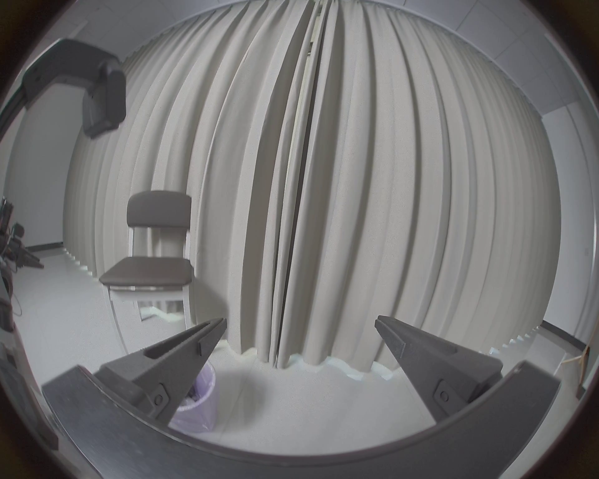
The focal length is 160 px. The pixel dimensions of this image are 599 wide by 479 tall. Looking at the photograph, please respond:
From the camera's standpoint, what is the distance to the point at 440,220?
21.42 inches

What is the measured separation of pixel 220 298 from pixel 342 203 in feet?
2.355

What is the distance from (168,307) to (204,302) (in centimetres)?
43.4

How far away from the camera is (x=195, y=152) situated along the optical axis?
2.491 ft

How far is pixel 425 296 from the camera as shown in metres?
0.582

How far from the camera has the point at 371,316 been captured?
2.116 feet

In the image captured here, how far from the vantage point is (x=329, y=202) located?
664 mm

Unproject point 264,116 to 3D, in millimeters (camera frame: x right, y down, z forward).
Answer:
(-145, -517, 574)

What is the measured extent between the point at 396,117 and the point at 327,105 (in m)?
0.319

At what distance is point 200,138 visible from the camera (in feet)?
2.299

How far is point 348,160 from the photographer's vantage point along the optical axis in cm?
59.8

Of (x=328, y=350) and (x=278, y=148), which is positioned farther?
(x=328, y=350)

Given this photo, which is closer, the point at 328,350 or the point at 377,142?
the point at 377,142

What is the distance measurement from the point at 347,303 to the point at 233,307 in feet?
1.709

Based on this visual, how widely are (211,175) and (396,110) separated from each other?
2.889 ft

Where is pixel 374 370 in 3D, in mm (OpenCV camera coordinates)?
(402, 704, 669)

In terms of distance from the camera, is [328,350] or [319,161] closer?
[319,161]

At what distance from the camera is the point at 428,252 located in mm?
574

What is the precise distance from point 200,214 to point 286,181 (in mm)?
391

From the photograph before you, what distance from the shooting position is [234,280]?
688 millimetres

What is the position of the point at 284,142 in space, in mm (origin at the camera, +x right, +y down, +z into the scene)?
(-58, -379, 570)
